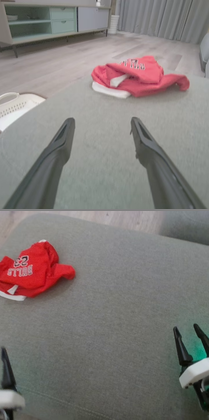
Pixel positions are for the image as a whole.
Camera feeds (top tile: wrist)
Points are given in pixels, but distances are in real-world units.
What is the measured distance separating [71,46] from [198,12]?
2651 millimetres

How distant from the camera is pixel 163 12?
3.127 metres

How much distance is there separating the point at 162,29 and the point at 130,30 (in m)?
0.794

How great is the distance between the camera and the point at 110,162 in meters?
0.172

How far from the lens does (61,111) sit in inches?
9.84

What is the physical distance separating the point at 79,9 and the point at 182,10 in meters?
2.258

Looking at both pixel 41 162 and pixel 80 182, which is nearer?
pixel 41 162

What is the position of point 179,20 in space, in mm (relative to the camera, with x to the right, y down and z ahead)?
(1586, -1777, 3040)

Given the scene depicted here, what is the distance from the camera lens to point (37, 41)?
6.802 ft

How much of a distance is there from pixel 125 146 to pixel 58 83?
103.6 cm

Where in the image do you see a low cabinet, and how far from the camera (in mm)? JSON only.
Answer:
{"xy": [43, 20], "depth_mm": 1644}

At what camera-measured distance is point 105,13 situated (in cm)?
257.5

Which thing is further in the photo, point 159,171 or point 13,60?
point 13,60

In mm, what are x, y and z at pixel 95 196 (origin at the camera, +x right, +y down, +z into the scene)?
(-9, 97, 143)

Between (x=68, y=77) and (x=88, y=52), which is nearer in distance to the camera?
(x=68, y=77)

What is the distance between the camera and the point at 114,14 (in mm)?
3028

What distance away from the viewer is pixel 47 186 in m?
0.059

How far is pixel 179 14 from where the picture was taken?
9.845ft
